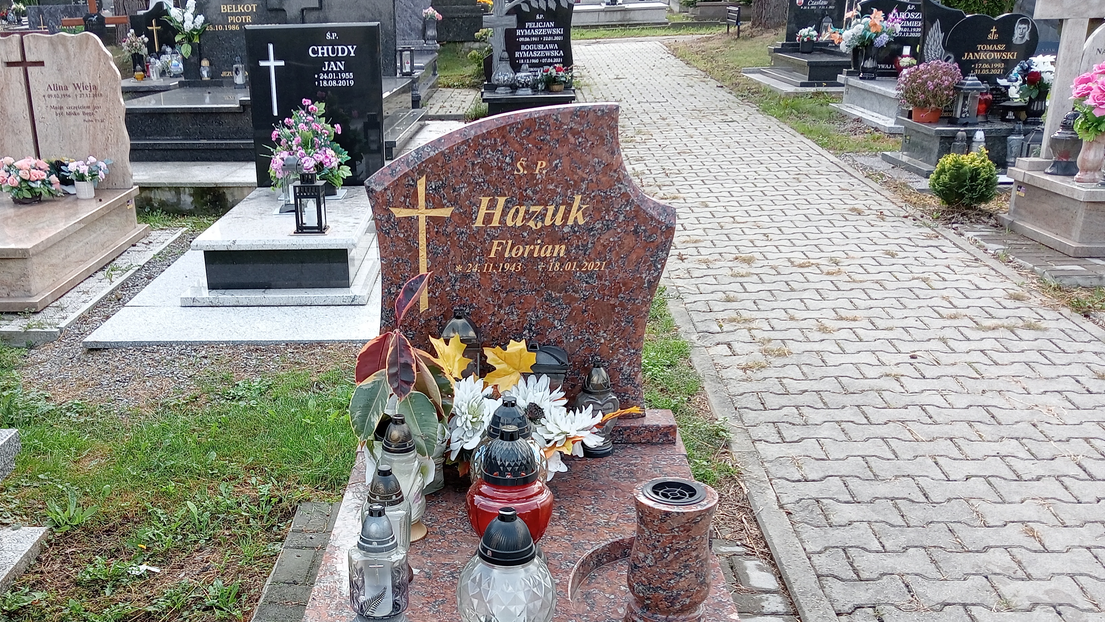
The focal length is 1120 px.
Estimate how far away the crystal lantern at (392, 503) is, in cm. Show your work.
Opposite edges: (374, 473), (408, 547)
Real size: about 16.0 cm
Apparent size = sqrt((408 - 374)^2 + (547 - 473)^2) = 81 px
Depth = focal length * real size / apparent size = 1120 * 16.0 / 81 = 221.2 cm
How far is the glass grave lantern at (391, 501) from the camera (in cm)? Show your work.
Opposite edges: (382, 465), (405, 550)
Real size: about 17.1 cm
Apparent size = sqrt((405 - 382)^2 + (550 - 465)^2) = 88 px
Depth = focal length * real size / apparent size = 1120 * 17.1 / 88 = 217.6 cm
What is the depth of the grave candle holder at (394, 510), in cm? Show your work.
Opposite edges: (373, 476), (407, 549)
Real size: about 15.8 cm
Apparent size = sqrt((407 - 373)^2 + (549 - 476)^2) = 81 px
Depth = focal length * real size / apparent size = 1120 * 15.8 / 81 = 218.5 cm
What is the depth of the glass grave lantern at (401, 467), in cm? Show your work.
Opposite edges: (386, 430), (426, 532)
Real size: about 23.1 cm
Apparent size = sqrt((426 - 386)^2 + (532 - 430)^2) = 110 px
Depth = focal length * real size / apparent size = 1120 * 23.1 / 110 = 235.2 cm
